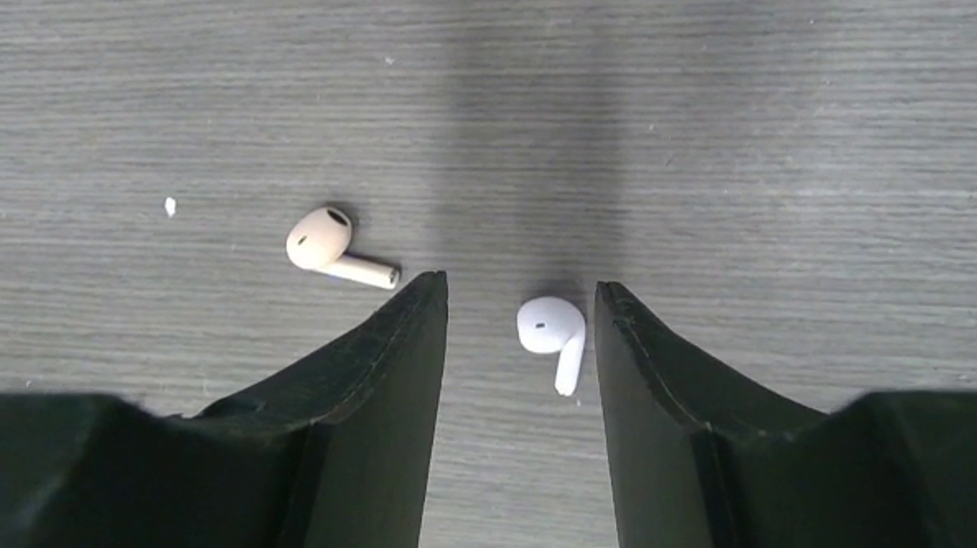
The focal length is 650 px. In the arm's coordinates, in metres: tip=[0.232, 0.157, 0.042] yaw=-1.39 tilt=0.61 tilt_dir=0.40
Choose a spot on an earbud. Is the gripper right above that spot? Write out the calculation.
Earbud: at (551, 326)
Spot straight below the gripper: (536, 246)
Gap right in the image ≈ 0.006 m
Gap up in the image ≈ -0.018 m
Image right, in the arm's axes = (cos(yaw), sin(yaw)) = (cos(-1.39), sin(-1.39)) = (0.180, -0.984)
Image up, in the arm's axes = (-sin(yaw), cos(yaw)) = (0.984, 0.180)
Move = gap right × image right + gap up × image up = 0.006 × (0.180, -0.984) + (-0.018) × (0.984, 0.180) = (-0.017, -0.009) m
New position = tip + move = (0.232, 0.157) + (-0.017, -0.009) = (0.215, 0.148) m
Length of the move = √((-0.017)² + (-0.009)²) = 0.019 m
Lined up (within 0.02 m)? 0.019 < 0.02, so yes
